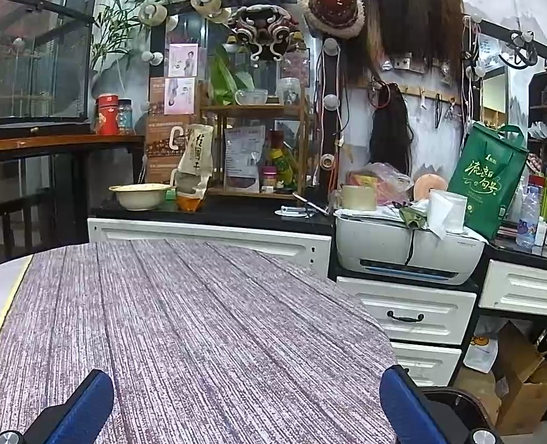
Depth-wise, of the purple tablecloth at column 192, row 346 and pixel column 201, row 80, the nearer is the purple tablecloth at column 192, row 346.
The distance separating the purple tablecloth at column 192, row 346 and pixel column 201, row 80 is roughly 106.6 centimeters.
The camera is separated from pixel column 192, row 262 by 62.8 centimeters.
Pixel column 70, row 415 and pixel column 134, row 237 are 97.6 centimeters apart.
In this image, the depth of pixel column 289, row 361 is roughly 33.7 centimeters.
Relative to pixel column 83, row 298, pixel column 487, row 397 is further back by 43.3 centimeters.
From the viewpoint of this photo, pixel column 70, row 415 is 6.8 centimeters away.
